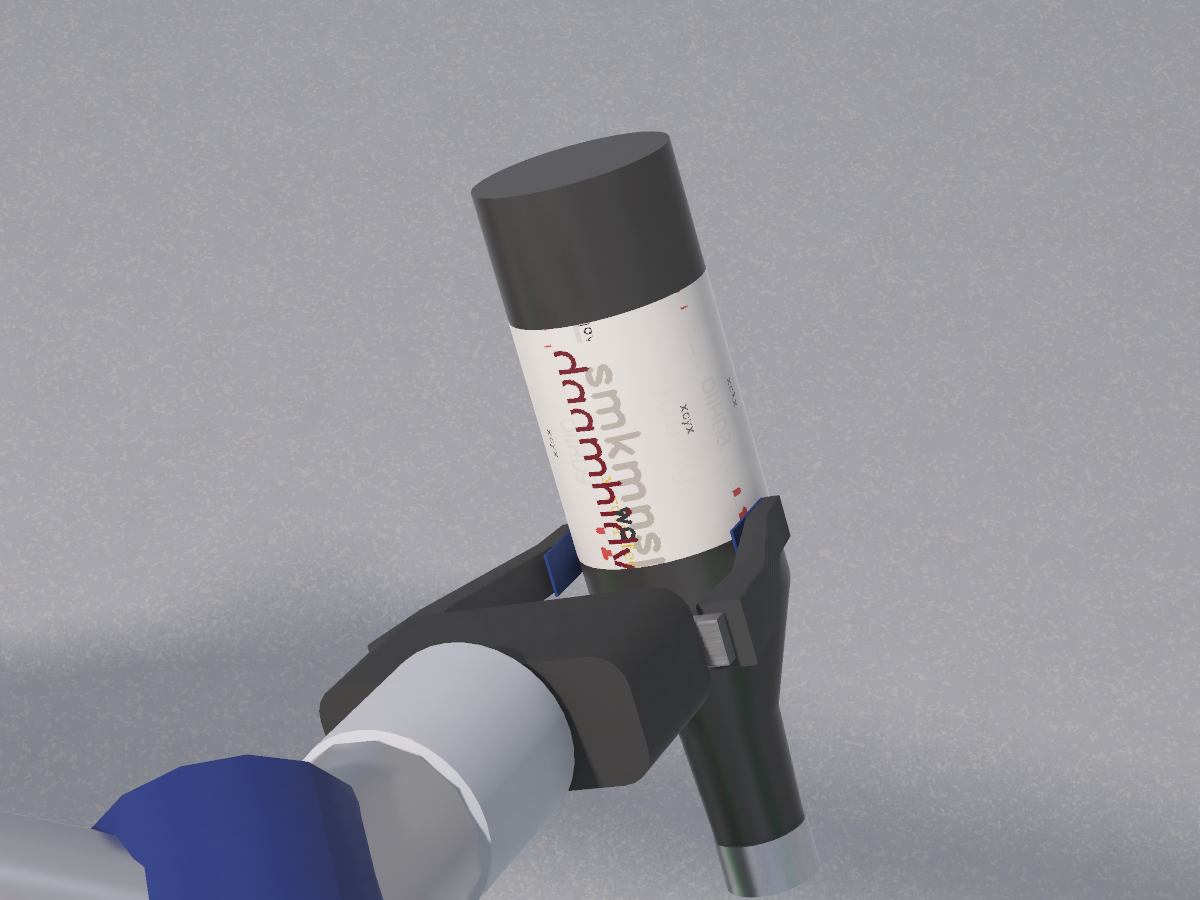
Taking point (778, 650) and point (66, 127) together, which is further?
point (66, 127)

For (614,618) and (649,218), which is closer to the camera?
(614,618)

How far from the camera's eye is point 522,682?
0.818 m

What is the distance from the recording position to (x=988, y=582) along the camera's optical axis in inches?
97.82

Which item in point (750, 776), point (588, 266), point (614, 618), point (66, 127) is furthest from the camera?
point (66, 127)

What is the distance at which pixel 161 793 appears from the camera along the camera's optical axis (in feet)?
2.384

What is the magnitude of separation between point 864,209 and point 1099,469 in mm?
350

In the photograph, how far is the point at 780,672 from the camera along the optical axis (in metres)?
0.968

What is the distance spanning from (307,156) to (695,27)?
0.393 metres

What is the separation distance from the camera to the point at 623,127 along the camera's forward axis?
284.7cm

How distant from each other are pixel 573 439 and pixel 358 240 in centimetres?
182.5

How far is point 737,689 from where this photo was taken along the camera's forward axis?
3.130ft

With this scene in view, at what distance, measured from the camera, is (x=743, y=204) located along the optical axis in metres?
2.780

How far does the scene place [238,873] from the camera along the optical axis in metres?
0.709

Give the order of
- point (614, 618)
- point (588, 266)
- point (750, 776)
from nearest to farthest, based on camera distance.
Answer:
point (614, 618) < point (588, 266) < point (750, 776)

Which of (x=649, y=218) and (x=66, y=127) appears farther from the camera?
(x=66, y=127)

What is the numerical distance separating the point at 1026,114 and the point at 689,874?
2.953ft

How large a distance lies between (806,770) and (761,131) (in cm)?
71.6

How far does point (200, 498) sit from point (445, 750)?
69.50 inches

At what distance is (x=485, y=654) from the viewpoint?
822 millimetres

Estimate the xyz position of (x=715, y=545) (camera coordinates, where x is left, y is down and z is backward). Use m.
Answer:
(-0.034, 0.028, -0.934)

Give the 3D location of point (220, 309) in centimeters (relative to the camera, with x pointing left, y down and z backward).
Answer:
(31.6, -11.7, -267.3)

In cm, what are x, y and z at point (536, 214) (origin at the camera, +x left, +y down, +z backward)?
(1.8, -6.7, -90.7)
